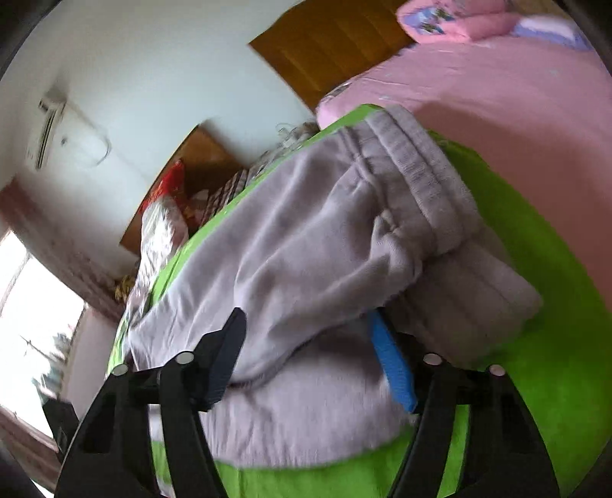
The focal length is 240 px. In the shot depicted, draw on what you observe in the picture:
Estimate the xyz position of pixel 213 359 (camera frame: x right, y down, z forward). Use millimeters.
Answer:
(-34, 39, 76)

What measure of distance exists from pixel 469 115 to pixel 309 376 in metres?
0.483

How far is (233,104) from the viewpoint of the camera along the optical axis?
124.9 cm

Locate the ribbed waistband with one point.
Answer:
[420,179]

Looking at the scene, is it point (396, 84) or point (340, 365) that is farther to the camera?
point (396, 84)

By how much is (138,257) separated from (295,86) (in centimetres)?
212.5

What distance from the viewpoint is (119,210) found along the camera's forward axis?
163.3 cm

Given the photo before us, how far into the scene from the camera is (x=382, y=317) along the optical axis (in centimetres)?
10.5

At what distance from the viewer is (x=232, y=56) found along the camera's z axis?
40.29 inches

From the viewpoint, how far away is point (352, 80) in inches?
37.35

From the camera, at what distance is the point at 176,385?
0.192ft

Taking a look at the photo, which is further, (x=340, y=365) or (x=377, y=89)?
(x=377, y=89)

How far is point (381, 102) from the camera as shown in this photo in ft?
1.902

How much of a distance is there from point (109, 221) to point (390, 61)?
8.352 feet

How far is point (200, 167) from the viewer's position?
4.875 feet

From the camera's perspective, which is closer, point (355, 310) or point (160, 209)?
point (355, 310)

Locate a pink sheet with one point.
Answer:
(497, 99)

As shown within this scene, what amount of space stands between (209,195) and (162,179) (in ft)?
1.352

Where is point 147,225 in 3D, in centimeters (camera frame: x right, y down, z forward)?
(-111.4, -19.8, 137.7)
